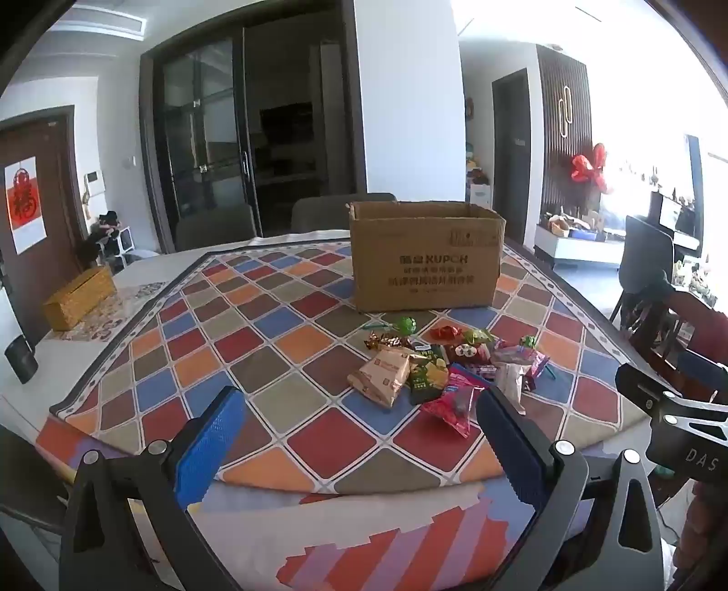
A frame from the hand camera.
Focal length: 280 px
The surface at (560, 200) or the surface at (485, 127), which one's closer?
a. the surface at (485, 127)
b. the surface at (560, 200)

b. the surface at (560, 200)

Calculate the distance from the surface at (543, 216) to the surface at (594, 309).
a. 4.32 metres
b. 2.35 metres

b. 2.35 metres

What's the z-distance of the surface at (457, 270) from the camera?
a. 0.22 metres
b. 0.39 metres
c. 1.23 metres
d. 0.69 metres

b. 0.39 metres

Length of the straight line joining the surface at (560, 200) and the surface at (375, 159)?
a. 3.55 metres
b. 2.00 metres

b. 2.00 metres

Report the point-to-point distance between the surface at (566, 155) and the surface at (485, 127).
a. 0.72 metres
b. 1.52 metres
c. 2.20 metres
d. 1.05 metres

b. 1.52 metres

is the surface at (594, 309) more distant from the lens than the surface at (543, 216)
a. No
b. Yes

a. No

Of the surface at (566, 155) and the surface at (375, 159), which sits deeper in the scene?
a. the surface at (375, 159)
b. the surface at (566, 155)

b. the surface at (566, 155)

